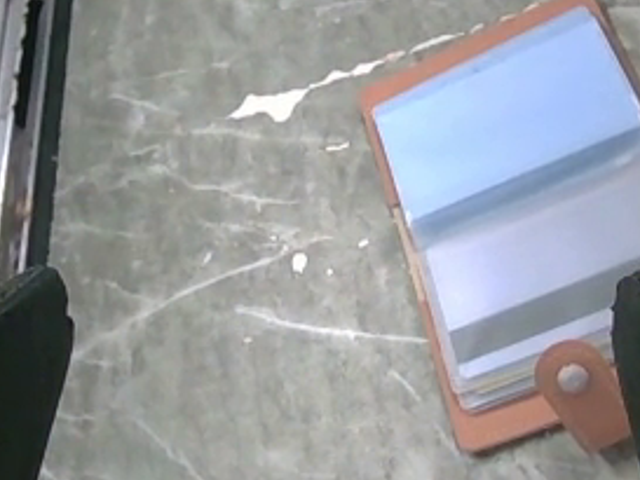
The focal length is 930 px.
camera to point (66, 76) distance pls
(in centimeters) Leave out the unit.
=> 49.9
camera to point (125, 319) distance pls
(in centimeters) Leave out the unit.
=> 41.1
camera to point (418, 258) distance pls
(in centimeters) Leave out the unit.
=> 34.5
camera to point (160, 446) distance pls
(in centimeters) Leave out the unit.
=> 37.7
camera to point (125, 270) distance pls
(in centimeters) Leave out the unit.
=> 42.2
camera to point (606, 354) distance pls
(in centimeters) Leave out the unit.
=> 29.6
